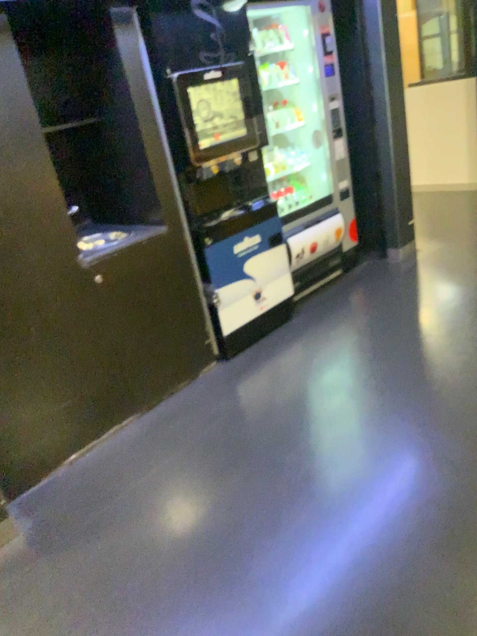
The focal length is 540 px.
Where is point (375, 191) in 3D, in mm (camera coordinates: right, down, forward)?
(1007, -875, 3918)

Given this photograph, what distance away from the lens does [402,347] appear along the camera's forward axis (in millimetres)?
2795

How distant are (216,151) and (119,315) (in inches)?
38.6

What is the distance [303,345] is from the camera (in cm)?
307

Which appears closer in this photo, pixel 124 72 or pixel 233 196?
pixel 124 72

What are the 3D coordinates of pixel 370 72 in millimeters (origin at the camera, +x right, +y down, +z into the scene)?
(910, -1638, 3674)

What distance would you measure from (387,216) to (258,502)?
262cm

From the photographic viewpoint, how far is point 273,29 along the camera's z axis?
11.0ft

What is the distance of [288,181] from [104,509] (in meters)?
2.33

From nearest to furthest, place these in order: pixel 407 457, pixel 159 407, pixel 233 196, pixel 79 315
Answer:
pixel 407 457 → pixel 79 315 → pixel 159 407 → pixel 233 196

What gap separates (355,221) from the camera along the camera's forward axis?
4.05 metres

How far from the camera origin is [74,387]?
2.42 meters

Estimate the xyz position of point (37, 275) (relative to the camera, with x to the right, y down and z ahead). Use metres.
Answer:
(-0.83, -0.15, 2.22)

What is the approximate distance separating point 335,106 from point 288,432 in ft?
8.23

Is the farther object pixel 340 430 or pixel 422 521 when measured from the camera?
pixel 340 430

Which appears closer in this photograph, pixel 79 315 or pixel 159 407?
pixel 79 315

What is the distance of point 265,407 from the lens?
2.54 m

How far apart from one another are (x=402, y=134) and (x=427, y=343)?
1765mm

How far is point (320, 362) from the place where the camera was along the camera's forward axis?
2828mm

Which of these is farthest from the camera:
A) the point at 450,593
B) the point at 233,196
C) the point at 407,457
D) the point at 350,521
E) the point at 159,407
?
the point at 233,196

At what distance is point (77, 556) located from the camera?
1889mm

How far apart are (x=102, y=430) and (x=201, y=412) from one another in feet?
1.57

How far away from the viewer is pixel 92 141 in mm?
2896
